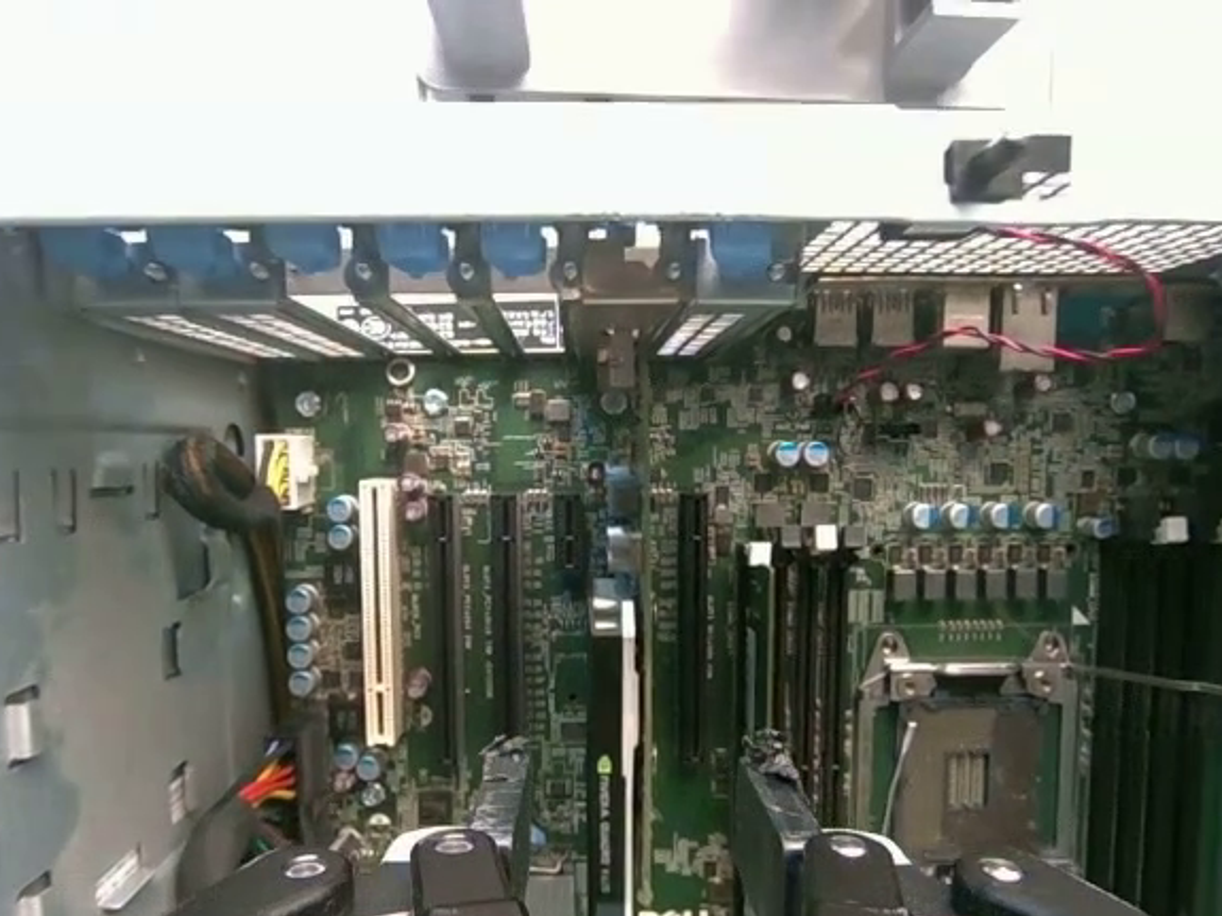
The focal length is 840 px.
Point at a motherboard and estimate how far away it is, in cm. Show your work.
Position in the image: (806, 543)
Opposite edges: (289, 681), (1099, 625)
Size in the image = sqrt((1099 - 289)**2 + (681 - 625)**2) = 812 px
Real size ~ 27.4 cm
Depth = focal length * real size / size in the image = 840 * 27.4 / 812 = 28.3 cm
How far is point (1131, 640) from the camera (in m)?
0.28
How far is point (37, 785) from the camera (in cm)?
16.5
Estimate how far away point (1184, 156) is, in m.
0.12
